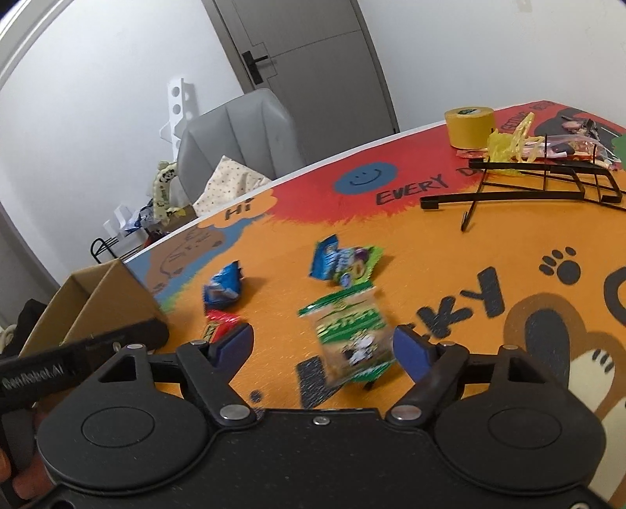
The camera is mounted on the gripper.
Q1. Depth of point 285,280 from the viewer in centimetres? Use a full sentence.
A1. The z-distance from the camera to point 285,280 is 29.7 centimetres.

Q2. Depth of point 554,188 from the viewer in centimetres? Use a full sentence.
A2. The z-distance from the camera to point 554,188 is 24.7 centimetres.

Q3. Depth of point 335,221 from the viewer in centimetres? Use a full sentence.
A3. The z-distance from the camera to point 335,221 is 34.9 centimetres.

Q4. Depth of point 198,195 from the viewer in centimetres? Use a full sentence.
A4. The z-distance from the camera to point 198,195 is 99.1 centimetres.

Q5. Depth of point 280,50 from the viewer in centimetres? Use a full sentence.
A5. The z-distance from the camera to point 280,50 is 147.0 centimetres.

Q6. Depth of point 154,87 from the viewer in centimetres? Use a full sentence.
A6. The z-distance from the camera to point 154,87 is 143.2 centimetres.

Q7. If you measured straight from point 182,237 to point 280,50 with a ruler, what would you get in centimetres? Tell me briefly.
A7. Straight-line distance, point 182,237 to point 280,50: 158.2 centimetres.

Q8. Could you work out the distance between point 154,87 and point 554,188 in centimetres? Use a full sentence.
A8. As the crow flies, point 154,87 to point 554,188 is 206.5 centimetres.

